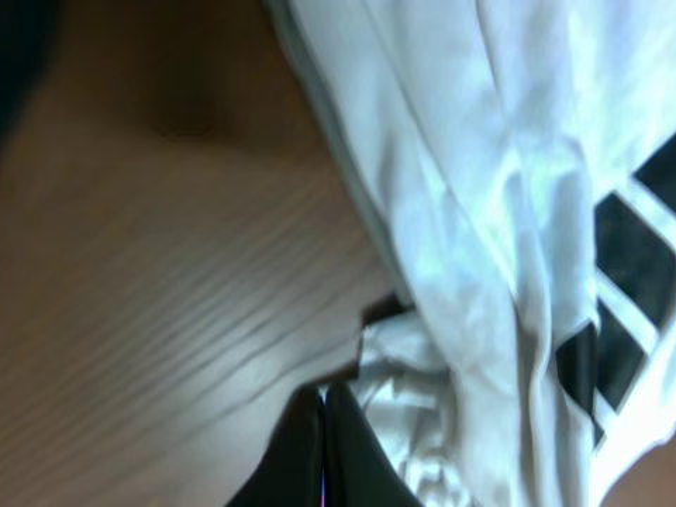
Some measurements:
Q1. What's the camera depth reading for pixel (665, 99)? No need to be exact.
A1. 0.16 metres

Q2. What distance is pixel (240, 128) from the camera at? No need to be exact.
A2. 0.15 metres

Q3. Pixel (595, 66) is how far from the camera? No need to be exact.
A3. 0.15 metres

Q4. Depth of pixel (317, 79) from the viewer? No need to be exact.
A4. 0.15 metres

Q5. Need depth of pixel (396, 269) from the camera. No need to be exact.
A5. 0.18 metres

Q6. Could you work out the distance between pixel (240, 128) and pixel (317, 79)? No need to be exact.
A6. 0.03 metres

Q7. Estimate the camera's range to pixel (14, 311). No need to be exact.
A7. 0.16 metres

